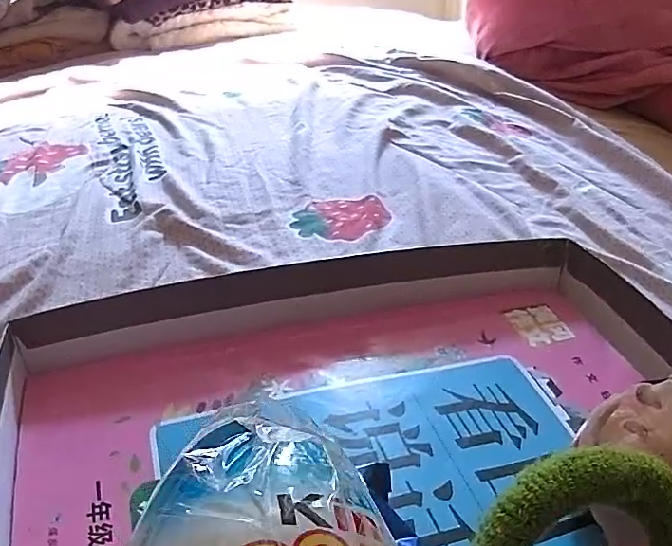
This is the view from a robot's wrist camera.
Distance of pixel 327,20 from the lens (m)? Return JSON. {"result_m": 1.237}
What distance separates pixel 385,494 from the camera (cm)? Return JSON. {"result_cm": 19.4}
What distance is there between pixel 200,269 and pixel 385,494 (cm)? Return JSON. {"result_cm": 19.1}
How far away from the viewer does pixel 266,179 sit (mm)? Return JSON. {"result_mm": 442}
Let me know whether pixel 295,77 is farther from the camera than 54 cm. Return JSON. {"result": true}
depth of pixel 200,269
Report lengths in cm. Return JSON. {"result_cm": 33.8}
